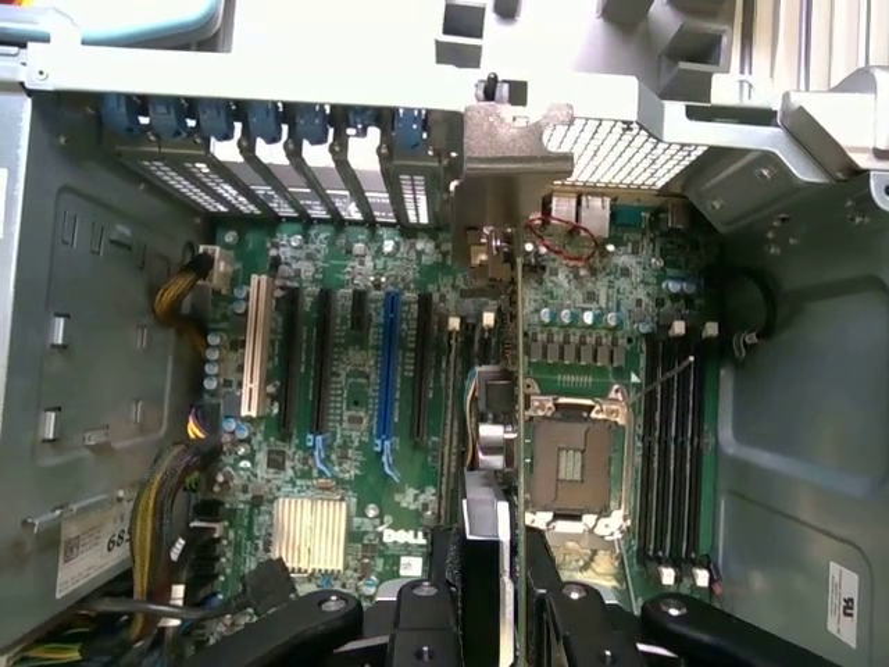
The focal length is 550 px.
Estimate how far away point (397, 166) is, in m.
0.242
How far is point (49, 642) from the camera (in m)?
0.254
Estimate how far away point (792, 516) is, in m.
0.266
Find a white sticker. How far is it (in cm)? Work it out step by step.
Location: (841, 580)
Edge pixels: (841, 638), (844, 567)
Span in pixels = √((844 - 841)² + (638 - 567)²) = 71 px
Real span ≈ 3.0 cm
Distance = focal length · real span / span in pixels = 550 · 3.0 / 71 = 23.2 cm
